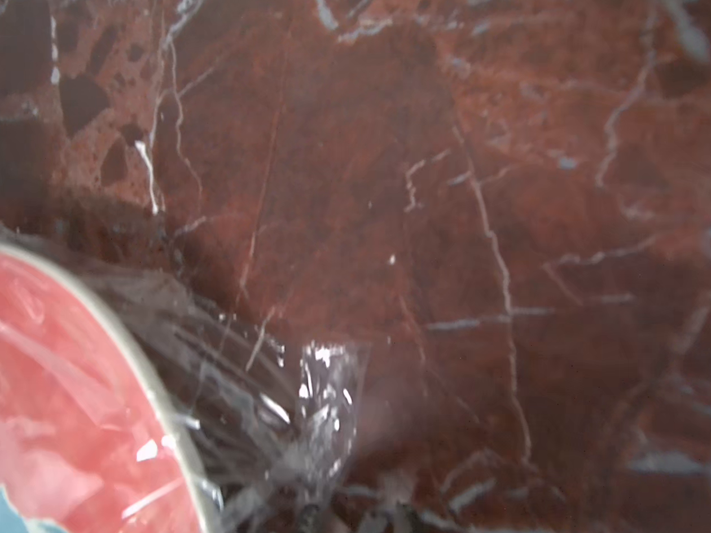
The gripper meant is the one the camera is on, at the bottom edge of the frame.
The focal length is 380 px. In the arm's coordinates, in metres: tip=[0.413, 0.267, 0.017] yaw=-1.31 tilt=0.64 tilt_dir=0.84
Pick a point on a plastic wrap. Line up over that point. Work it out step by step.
Plastic wrap: at (22, 504)
Where the gripper would land: (366, 509)
Gap right in the picture ≈ -0.125 m
Gap up in the picture ≈ -0.015 m
Picture right, in the arm's axes = (cos(yaw), sin(yaw)) = (cos(-1.31), sin(-1.31)) = (0.258, -0.966)
Picture up, in the arm's axes = (-sin(yaw), cos(yaw)) = (0.966, 0.258)
Move = gap right · picture right + gap up · picture up = -0.125 · (0.258, -0.966) + (-0.015) · (0.966, 0.258) = (-0.047, 0.117) m
Target = tip + move = (0.413, 0.267) + (-0.047, 0.117) = (0.366, 0.384) m
Length of the move = √((-0.047)² + 0.117²) = 0.126 m
Lined up to begin with (within 0.02 m)? 0.126 ≥ 0.02, so no
